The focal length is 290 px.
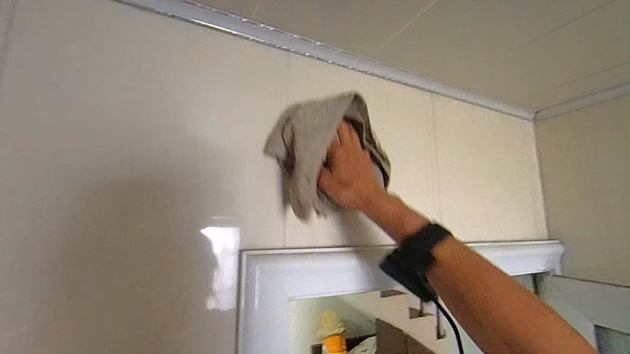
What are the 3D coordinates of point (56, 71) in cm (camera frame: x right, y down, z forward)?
(-27.9, -11.4, 30.8)

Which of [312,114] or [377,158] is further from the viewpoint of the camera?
[377,158]

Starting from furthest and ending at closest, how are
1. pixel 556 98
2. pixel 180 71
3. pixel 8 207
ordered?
pixel 556 98 > pixel 180 71 > pixel 8 207

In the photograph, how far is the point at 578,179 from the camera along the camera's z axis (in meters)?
0.581

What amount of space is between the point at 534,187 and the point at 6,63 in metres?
0.916

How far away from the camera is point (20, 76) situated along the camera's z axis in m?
0.289

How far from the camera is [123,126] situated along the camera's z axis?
1.158 ft

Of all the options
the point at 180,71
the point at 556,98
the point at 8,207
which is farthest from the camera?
the point at 556,98

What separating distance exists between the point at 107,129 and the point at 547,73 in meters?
0.866

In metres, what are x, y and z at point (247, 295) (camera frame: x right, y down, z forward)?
(-0.080, 0.140, 0.336)

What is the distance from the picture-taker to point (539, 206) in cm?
67.5

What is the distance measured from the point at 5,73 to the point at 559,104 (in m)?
0.928

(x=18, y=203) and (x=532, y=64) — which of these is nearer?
(x=18, y=203)

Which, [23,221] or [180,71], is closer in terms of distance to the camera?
[23,221]

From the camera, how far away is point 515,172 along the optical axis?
2.176 ft

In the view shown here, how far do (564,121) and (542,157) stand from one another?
11.1 centimetres

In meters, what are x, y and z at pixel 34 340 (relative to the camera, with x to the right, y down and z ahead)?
(-0.279, 0.163, 0.284)

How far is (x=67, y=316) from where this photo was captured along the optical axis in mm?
306

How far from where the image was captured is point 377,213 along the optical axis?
31.7 cm

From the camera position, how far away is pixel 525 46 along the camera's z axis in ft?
2.319

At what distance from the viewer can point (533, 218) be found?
0.666m

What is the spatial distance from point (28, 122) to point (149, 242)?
178 mm

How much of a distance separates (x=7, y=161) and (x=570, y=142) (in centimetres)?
89.5
